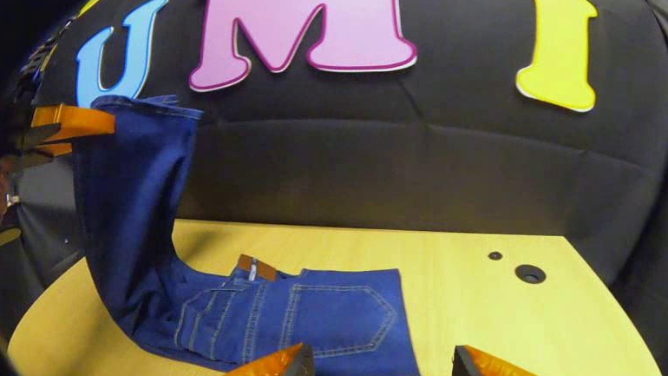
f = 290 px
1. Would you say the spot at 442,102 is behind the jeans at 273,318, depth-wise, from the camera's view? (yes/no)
Yes
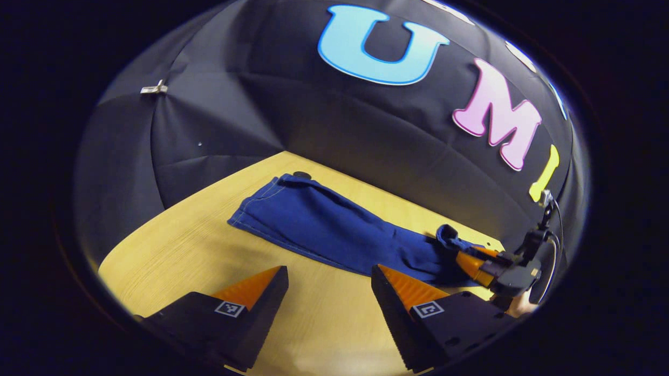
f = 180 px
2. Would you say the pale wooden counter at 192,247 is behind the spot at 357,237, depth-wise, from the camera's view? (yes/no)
No
